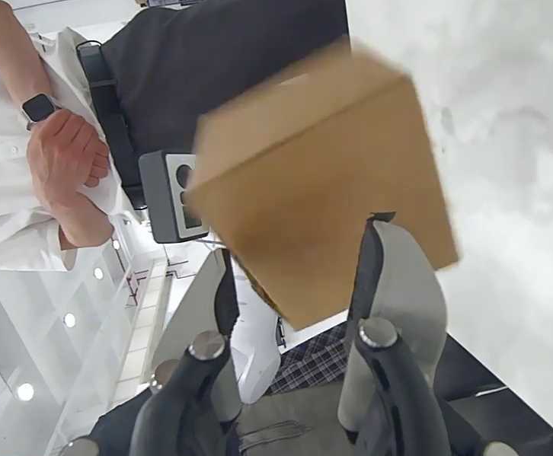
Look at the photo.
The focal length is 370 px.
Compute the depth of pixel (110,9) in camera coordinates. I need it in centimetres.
about 442.3 cm
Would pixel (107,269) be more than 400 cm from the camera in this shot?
yep
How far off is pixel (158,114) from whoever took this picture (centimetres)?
about 62.7 cm
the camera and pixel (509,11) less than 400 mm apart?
yep
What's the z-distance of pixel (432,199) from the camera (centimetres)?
about 14.9 cm
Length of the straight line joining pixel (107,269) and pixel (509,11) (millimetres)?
about 6332 mm
